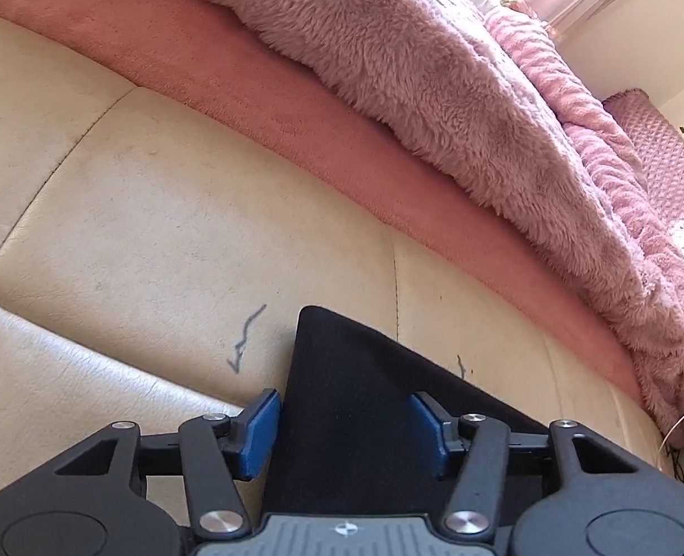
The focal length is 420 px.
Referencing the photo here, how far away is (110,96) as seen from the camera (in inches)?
7.16

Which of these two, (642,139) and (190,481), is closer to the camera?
(190,481)

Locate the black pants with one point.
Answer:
(344, 403)

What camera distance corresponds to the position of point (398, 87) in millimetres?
272

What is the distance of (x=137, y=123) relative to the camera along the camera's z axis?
7.21 inches

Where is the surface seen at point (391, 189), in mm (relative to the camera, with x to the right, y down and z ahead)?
(36, -64, 298)

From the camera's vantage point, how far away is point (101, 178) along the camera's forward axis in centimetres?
15.4

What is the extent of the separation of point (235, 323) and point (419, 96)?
214 millimetres

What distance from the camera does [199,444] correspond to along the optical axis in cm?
8.3

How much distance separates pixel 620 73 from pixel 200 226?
2621 millimetres

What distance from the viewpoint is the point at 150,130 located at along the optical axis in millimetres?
187

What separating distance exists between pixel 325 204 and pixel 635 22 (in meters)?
2.493

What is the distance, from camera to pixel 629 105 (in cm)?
182.4

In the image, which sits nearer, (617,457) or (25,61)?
(617,457)

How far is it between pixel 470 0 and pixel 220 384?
2122 mm

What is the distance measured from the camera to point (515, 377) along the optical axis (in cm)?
30.8

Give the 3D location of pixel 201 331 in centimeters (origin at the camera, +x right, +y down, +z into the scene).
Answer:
(-5.3, 2.0, 15.2)

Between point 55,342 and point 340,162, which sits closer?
point 55,342
